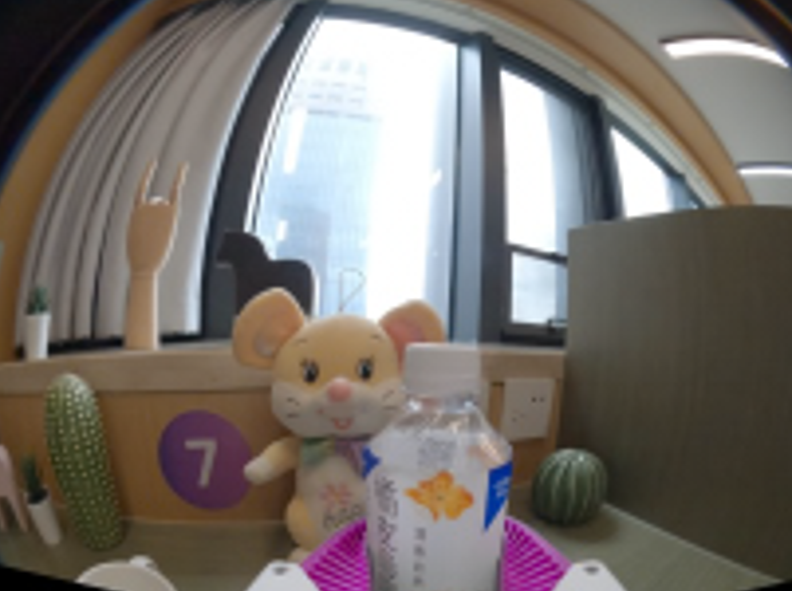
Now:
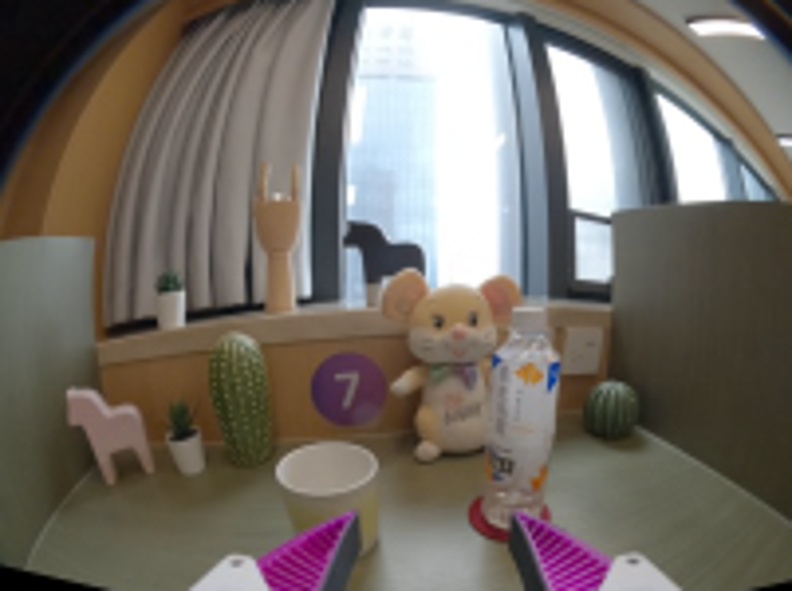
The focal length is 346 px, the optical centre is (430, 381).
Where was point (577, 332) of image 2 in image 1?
[519, 385]
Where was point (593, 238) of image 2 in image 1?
[531, 277]
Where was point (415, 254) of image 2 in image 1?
[304, 276]
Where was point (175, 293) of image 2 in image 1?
[39, 315]
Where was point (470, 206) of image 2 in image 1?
[395, 238]
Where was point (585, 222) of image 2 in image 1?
[523, 258]
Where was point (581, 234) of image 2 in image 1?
[518, 272]
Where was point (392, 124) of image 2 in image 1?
[318, 140]
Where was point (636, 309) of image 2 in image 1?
[599, 352]
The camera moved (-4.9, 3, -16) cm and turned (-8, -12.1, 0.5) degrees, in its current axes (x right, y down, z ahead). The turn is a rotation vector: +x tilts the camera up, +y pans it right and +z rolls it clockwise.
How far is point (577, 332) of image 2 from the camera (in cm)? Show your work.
Match in image 1: (519, 385)
Lens distortion: too large to triangulate
Depth by eye ~ 58.2 cm
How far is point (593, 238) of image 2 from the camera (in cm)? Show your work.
Match in image 1: (531, 277)
Lens distortion: too large to triangulate
Depth by eye ~ 114.6 cm
